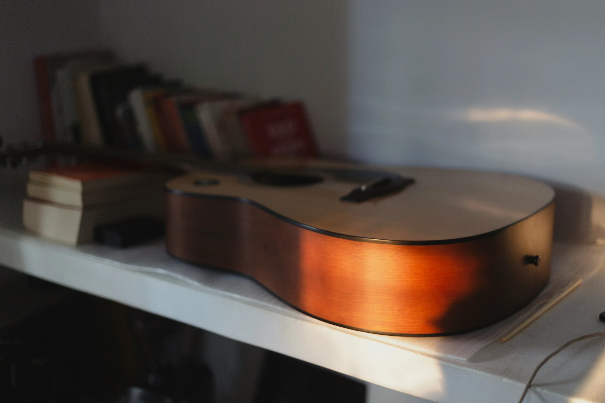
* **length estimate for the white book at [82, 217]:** 0.205 m.
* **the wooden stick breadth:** 0.007 m.
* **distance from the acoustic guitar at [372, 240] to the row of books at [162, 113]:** 0.606 m.
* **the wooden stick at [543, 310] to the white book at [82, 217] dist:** 0.635 m.
